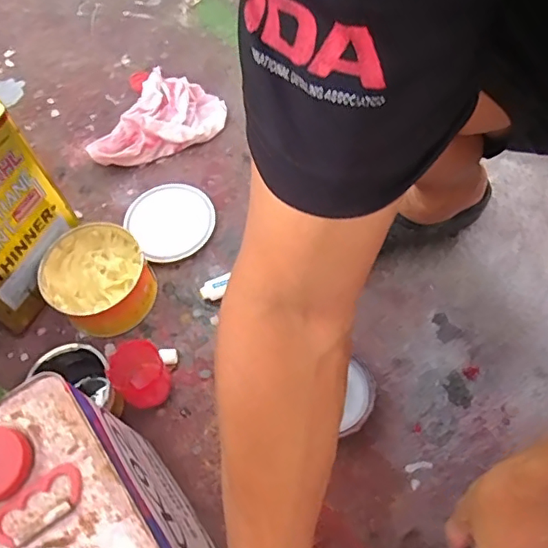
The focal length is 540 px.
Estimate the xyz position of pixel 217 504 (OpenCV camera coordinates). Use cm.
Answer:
(-6.0, 24.6, 57.6)

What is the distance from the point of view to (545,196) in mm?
739

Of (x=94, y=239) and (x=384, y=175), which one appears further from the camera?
(x=94, y=239)

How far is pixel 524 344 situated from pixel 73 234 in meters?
0.567

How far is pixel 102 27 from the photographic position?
95.4cm

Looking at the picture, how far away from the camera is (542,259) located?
69.4cm

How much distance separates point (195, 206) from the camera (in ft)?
2.423

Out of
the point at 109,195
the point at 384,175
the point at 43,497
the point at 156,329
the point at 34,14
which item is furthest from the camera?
the point at 34,14

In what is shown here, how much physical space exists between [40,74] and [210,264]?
491mm

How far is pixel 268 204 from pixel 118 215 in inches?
21.55

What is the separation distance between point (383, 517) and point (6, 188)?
1.708 feet

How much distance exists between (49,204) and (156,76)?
29.4 cm

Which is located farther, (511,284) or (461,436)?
(511,284)

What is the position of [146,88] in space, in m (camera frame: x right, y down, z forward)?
(-0.189, -0.276, 0.804)

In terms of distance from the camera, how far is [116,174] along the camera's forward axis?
2.632 ft

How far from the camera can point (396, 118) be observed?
0.216 metres

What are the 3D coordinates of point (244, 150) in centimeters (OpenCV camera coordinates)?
(-4.4, -18.1, 79.2)

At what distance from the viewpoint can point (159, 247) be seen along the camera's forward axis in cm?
71.1

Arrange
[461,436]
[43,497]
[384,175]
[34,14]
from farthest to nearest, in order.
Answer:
1. [34,14]
2. [461,436]
3. [43,497]
4. [384,175]

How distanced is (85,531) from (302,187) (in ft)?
0.875

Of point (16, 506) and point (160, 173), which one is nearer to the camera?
point (16, 506)

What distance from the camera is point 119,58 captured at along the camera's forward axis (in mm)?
914

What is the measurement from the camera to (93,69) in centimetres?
91.4
